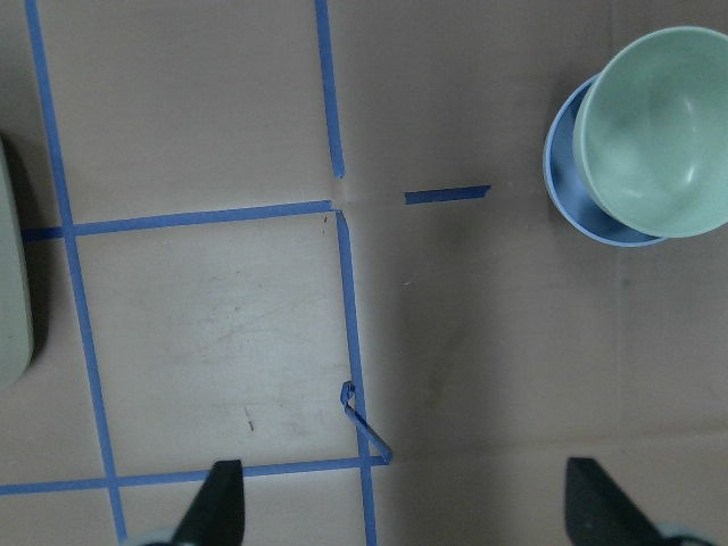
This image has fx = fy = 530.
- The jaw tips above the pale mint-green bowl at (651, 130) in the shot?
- No.
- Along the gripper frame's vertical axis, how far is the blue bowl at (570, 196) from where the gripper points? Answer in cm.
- Go 9.2 centimetres up.
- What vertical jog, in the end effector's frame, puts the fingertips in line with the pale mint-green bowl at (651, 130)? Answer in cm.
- You'd move 14.7 centimetres up.
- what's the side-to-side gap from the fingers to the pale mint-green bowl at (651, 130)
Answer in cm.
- About 21.9 centimetres right.
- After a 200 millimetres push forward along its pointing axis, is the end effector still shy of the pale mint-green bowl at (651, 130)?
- yes
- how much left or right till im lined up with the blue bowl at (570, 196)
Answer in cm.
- From here, 14.4 centimetres right.
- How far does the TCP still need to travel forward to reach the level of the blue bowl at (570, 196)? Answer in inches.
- 10.1 inches ahead.
